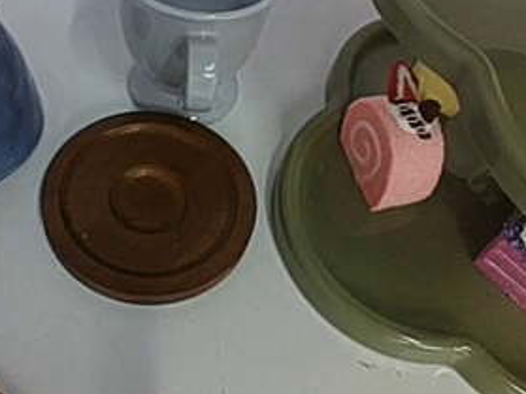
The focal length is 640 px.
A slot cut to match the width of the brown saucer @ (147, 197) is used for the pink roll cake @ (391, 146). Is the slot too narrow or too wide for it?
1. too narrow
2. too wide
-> 2
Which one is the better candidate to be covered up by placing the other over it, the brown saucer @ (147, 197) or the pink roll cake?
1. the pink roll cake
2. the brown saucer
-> 1
